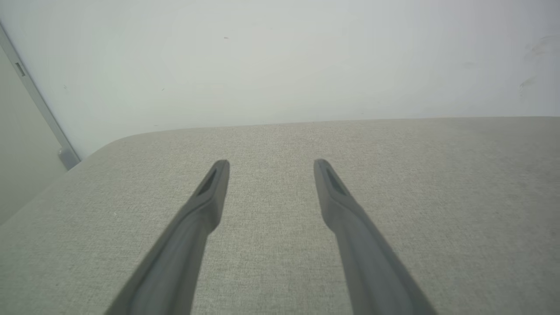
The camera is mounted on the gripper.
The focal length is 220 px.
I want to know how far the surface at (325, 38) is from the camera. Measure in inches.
About 21.6 in.

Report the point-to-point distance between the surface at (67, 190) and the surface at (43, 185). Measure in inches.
It comes to 22.2 in.

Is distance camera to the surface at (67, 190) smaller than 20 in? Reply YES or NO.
YES

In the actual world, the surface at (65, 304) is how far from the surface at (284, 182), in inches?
My estimate is 9.6 in.

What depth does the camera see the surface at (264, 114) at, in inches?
It's roughly 25.9 in from the lens.

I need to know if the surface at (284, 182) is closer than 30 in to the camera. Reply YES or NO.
YES

